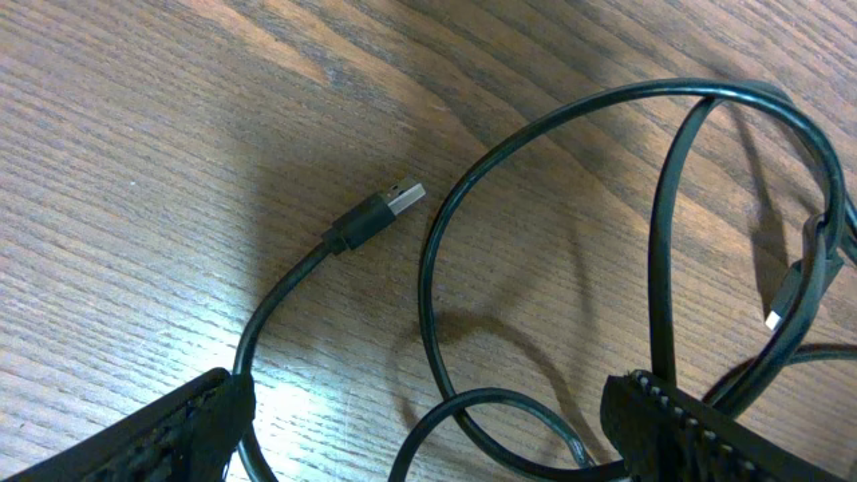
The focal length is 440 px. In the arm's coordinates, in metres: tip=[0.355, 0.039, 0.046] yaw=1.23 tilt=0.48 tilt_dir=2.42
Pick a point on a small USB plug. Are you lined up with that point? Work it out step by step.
Small USB plug: at (362, 222)
Where the gripper would land: (396, 336)
Error right in the image ~ -0.012 m
Error up in the image ~ 0.038 m
Image right, in the arm's axes = (cos(yaw), sin(yaw)) = (cos(1.23), sin(1.23)) = (0.334, 0.942)
Image up, in the arm's axes = (-sin(yaw), cos(yaw)) = (-0.942, 0.334)
Move = error right * image right + error up * image up = -0.012 * (0.334, 0.942) + 0.038 * (-0.942, 0.334) = (-0.040, 0.001) m
Target = tip + move = (0.355, 0.039) + (-0.040, 0.001) = (0.315, 0.040) m
Distance to move = sqrt((-0.040)**2 + 0.001**2) = 0.040 m
Lined up (within 0.02 m)? 0.040 >= 0.02, so no
